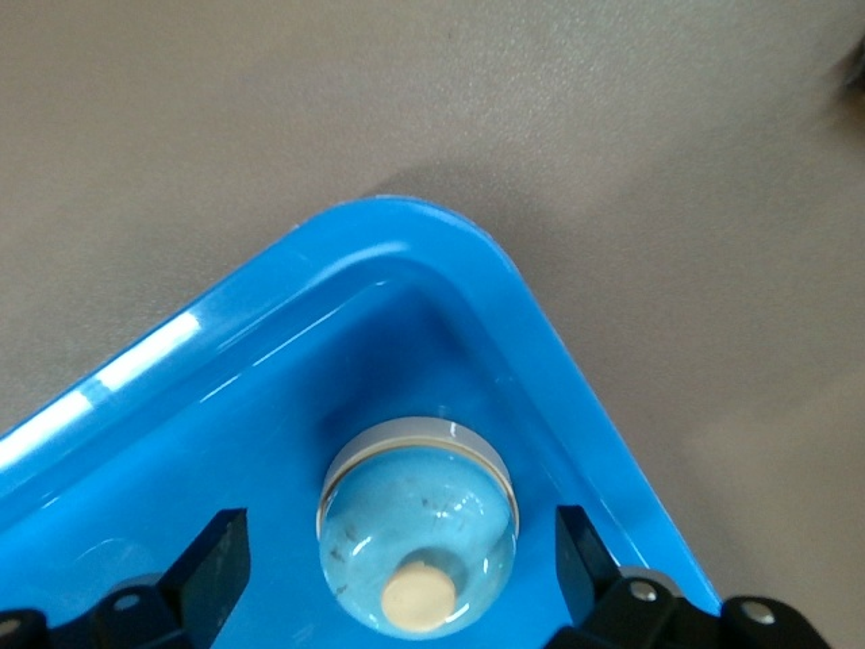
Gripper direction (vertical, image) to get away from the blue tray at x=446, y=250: down.
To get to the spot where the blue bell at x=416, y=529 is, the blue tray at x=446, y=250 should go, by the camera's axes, 1 centimetre left, 7 centimetres down and 2 centimetres forward.
